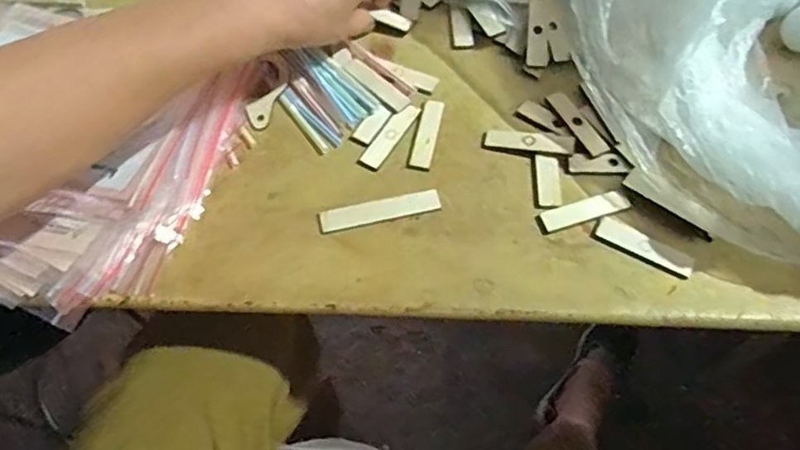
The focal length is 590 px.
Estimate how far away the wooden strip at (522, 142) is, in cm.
41.2
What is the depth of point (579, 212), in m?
0.38
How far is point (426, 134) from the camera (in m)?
0.42
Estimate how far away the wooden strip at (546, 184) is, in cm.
39.8
